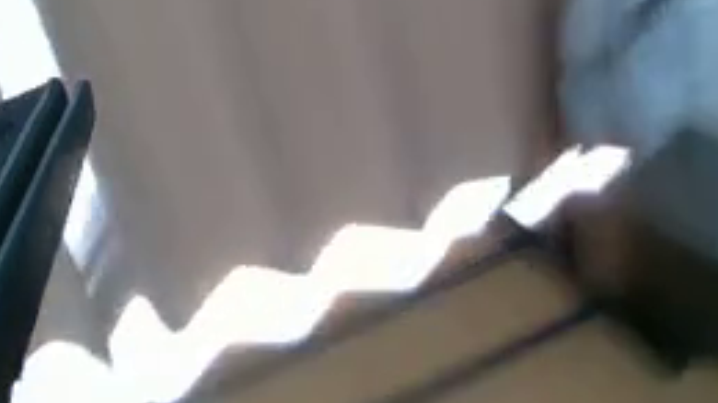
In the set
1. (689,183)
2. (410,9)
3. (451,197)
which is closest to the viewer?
(689,183)

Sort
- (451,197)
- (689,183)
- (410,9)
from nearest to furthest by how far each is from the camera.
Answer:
(689,183) < (410,9) < (451,197)

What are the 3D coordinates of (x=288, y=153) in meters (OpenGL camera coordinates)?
(-0.091, 0.065, -1.174)

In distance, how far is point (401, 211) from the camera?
1.276 m

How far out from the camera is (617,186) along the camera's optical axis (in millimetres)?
1112

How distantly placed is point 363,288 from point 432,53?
1.102 feet

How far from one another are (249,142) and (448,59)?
29.1cm

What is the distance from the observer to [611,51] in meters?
0.858

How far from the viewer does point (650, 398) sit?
1.050m

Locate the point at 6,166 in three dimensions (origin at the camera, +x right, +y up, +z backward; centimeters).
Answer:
(-7.5, 0.8, -19.2)

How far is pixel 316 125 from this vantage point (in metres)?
1.179

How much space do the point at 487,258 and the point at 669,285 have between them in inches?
10.74

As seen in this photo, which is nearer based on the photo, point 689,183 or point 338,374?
point 689,183

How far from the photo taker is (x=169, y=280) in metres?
1.187

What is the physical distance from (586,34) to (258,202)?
47.6cm

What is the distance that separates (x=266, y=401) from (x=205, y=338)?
145mm

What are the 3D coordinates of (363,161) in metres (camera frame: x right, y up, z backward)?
(0.005, 0.057, -1.225)

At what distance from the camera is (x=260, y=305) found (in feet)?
4.131

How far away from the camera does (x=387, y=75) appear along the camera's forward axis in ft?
3.803

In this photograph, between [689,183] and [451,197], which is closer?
[689,183]

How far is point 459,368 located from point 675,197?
1.096 ft

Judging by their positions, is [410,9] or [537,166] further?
[537,166]

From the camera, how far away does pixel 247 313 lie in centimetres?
125.5
